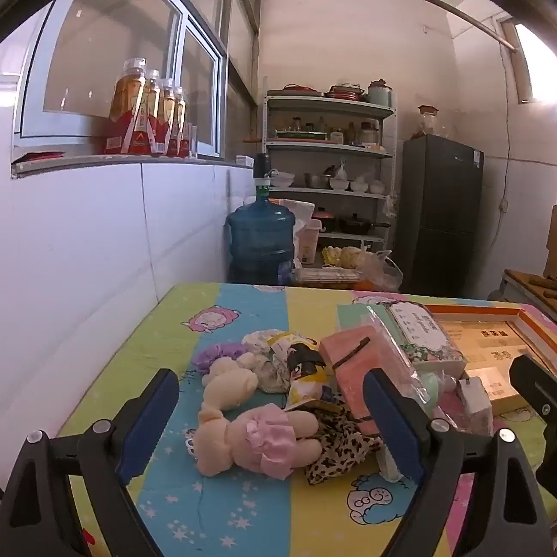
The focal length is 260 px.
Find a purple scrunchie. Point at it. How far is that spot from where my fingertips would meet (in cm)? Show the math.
Where the fingertips would meet: at (271, 368), depth ≈ 13.1 cm
Purple scrunchie: at (206, 356), depth ≈ 28.5 cm
Ahead = object depth − fingertip depth = 28.5 − 13.1 = 15.4 cm
Right of the fingertips ≈ -7.3 cm
Down from the fingertips ≈ 2.9 cm
Distance = √(ahead² + right² + down²) = √(15.4² + (-7.3)² + 2.9²) = 17.3 cm
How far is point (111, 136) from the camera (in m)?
0.30
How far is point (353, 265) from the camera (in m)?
1.19
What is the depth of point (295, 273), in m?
1.08
